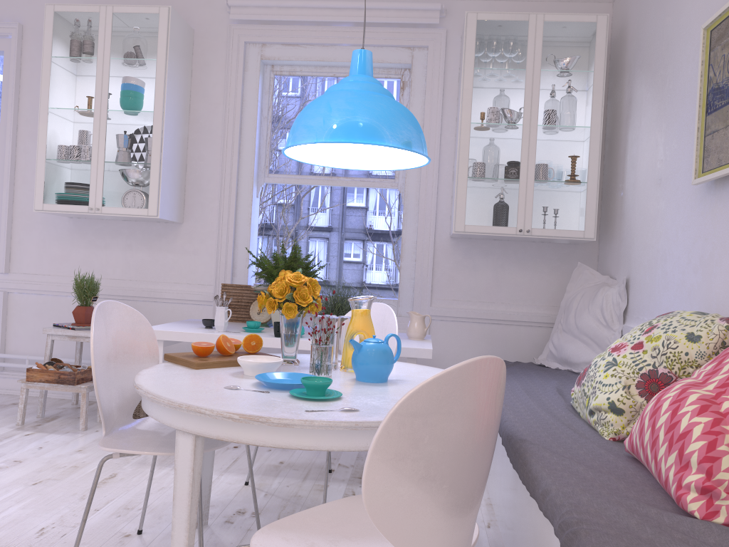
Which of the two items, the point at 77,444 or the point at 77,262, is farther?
the point at 77,262

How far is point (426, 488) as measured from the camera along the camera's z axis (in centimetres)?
107

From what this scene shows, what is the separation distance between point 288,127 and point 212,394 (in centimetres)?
299

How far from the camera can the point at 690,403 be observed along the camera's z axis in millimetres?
1508

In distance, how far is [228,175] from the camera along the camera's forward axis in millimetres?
4245

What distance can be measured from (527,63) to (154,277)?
9.04ft

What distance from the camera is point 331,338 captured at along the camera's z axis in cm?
221

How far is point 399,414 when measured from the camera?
1.03 meters

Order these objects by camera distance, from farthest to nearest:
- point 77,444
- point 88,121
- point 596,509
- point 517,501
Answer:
point 88,121
point 77,444
point 517,501
point 596,509

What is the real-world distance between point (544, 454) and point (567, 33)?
2720 millimetres

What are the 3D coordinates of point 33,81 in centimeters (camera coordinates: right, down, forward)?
(-230, -133, 438)

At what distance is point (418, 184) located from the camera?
4.17 m

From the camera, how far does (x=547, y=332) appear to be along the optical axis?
4050 mm

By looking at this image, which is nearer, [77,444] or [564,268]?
[77,444]

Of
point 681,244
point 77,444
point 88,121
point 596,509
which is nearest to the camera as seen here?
point 596,509

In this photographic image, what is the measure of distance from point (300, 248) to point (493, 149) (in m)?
1.26

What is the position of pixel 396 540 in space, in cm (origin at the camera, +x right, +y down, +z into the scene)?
(5, 45, 107)

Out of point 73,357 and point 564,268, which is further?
point 73,357

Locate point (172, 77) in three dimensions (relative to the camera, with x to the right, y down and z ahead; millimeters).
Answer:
(-1207, -1234, 3973)

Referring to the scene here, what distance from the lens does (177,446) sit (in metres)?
1.62

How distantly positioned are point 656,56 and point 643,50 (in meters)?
0.23

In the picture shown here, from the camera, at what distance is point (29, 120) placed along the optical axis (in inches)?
173

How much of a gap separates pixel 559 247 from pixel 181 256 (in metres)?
2.50
